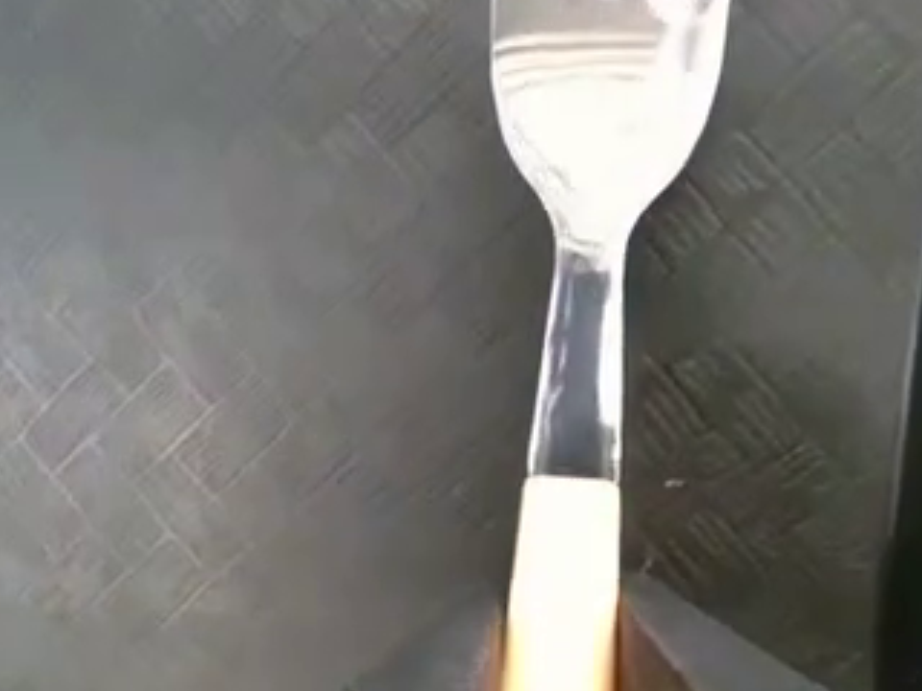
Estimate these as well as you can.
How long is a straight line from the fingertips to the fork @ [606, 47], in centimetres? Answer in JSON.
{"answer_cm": 6.2}

